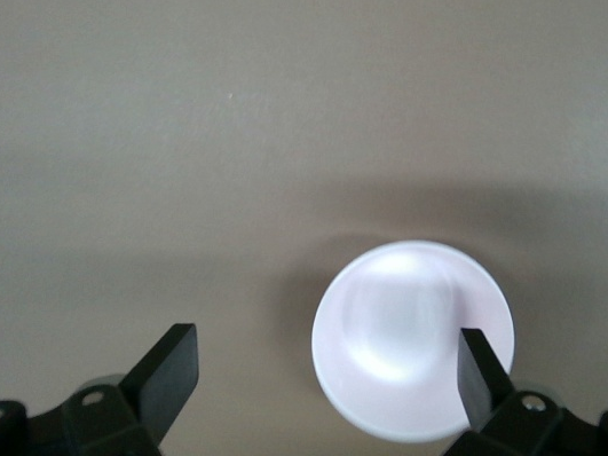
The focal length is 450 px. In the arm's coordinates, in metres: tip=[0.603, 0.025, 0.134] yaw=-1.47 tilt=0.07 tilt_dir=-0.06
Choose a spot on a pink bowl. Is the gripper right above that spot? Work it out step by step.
Pink bowl: at (412, 339)
Spot straight below the gripper: (337, 285)
Offset right in the image ≈ 0.049 m
Offset up in the image ≈ -0.045 m
Image right, in the arm's axes = (cos(yaw), sin(yaw)) = (cos(-1.47), sin(-1.47)) = (0.101, -0.995)
Image up, in the arm's axes = (-sin(yaw), cos(yaw)) = (0.995, 0.101)
Move = offset right × image right + offset up × image up = 0.049 × (0.101, -0.995) + (-0.045) × (0.995, 0.101) = (-0.040, -0.053) m
New position = tip + move = (0.603, 0.025) + (-0.040, -0.053) = (0.563, -0.028) m
Distance to move = √((-0.040)² + (-0.053)²) = 0.066 m
Lined up (within 0.02 m)? 0.066 ≥ 0.02, so no
